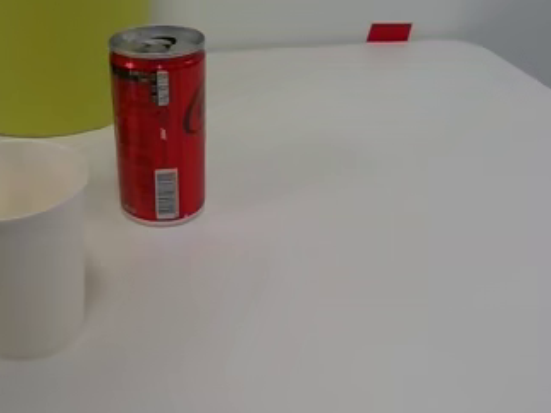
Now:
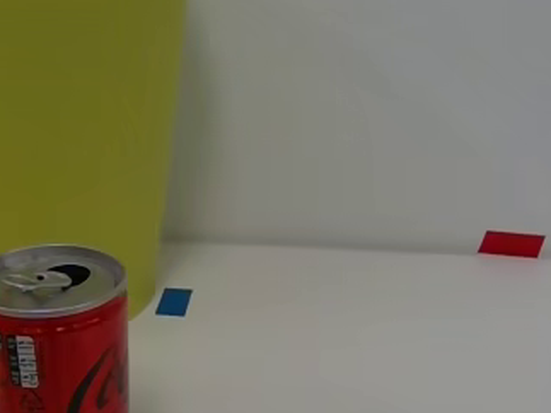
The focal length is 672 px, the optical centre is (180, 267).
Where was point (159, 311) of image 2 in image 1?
hidden
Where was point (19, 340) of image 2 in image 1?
[159, 73]
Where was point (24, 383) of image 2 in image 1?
[160, 102]
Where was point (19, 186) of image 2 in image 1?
[64, 5]
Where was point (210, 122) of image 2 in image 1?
out of view
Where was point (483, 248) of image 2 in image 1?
[370, 37]
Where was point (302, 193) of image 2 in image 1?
[235, 7]
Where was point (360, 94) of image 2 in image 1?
out of view
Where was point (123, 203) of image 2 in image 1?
[131, 15]
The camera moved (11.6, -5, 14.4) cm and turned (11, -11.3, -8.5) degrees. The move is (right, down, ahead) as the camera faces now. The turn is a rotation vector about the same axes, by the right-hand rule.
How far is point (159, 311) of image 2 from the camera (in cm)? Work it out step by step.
Same point in image 1: hidden, so can't triangulate
Depth ≈ 41.9 cm
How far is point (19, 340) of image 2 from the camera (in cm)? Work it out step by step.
Same point in image 1: (159, 73)
Lens distortion: small
With the camera's turn undone = (159, 73) rotated by (-11, 11.3, 8.5) degrees = (310, 214)
Parallax in x = 310 − 19 = 291 px
Pixels from centre = 310 − 180 = 130 px
Depth = (focal length × move right − pixels from centre × move ahead) ÷ parallax = (672 × 11.6 − 130 × 14.4) ÷ 291 = (7795.2 − 1872) ÷ 291 = 5923.2 ÷ 291 = 20.4 cm
